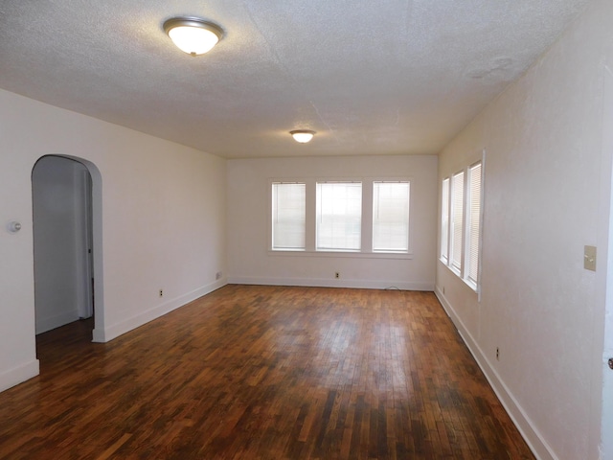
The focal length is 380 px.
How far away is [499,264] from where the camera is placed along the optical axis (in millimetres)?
3354

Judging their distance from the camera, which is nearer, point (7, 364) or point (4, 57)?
point (4, 57)

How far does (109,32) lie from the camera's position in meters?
2.27

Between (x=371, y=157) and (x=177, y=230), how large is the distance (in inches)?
151

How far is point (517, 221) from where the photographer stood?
9.63 ft

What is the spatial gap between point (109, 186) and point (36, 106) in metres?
1.16

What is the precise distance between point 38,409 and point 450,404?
3.24m

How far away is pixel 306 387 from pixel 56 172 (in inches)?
172

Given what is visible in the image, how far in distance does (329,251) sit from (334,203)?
3.18 feet

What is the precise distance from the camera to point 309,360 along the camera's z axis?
3.98 meters

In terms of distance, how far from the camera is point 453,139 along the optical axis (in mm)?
5566

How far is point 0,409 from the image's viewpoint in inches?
117

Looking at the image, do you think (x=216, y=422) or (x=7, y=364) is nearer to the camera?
(x=216, y=422)

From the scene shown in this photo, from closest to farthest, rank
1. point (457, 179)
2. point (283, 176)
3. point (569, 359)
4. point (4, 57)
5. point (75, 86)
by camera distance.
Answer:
point (569, 359)
point (4, 57)
point (75, 86)
point (457, 179)
point (283, 176)

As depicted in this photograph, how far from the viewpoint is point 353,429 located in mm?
2744

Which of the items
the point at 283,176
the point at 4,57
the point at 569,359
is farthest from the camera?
the point at 283,176

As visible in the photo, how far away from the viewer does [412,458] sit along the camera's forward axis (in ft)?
7.95

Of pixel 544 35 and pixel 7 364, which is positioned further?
pixel 7 364

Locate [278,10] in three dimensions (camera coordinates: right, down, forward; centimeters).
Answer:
(-15, -115, 201)

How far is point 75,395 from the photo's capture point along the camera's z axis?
322 cm

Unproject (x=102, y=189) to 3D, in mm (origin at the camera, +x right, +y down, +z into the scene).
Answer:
(-2381, -474, 4465)

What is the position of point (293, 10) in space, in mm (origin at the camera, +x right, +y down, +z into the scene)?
(-68, -1149, 2004)

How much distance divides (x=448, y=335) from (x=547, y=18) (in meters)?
3.67
